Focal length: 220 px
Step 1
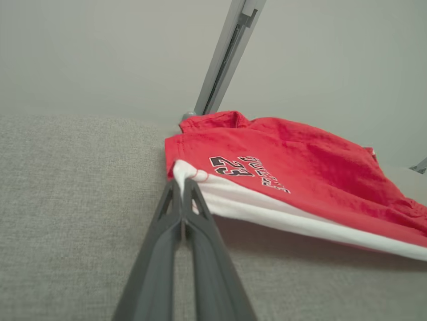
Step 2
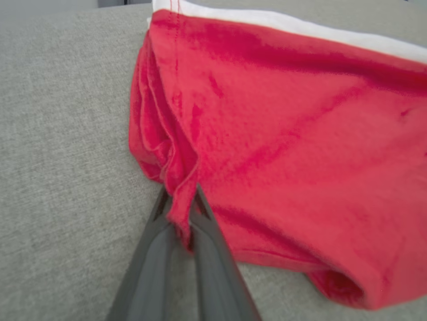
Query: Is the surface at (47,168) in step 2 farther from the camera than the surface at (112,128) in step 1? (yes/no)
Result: no
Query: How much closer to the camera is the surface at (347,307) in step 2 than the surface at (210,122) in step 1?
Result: 18.2 cm
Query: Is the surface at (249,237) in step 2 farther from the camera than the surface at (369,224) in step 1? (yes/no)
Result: no
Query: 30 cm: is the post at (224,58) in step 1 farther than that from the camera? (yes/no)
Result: yes
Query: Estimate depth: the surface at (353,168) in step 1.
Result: about 26.8 cm
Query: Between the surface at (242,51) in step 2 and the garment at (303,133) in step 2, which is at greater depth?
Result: the surface at (242,51) in step 2
